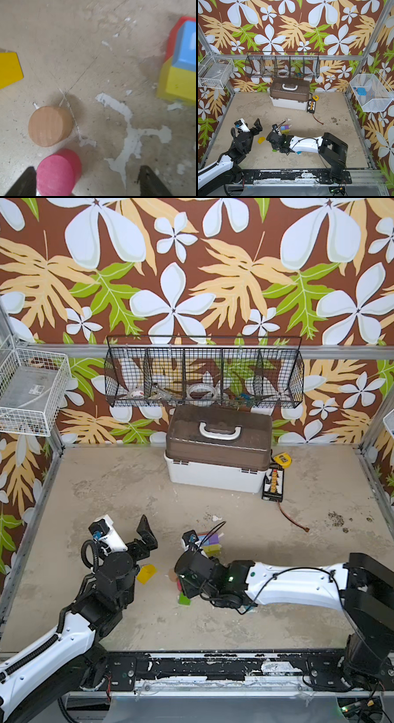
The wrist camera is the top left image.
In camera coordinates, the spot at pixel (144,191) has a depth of 9.3 centimeters.
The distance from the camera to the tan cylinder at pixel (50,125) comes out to 13.8 centimeters.
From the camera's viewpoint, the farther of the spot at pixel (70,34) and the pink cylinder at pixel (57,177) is the spot at pixel (70,34).
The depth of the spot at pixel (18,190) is 7.8 centimeters.
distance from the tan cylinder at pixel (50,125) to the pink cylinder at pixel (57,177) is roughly 3.5 centimeters
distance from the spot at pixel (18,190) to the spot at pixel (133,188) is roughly 10.7 centimeters
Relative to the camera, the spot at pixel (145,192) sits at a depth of 9.1 centimeters.
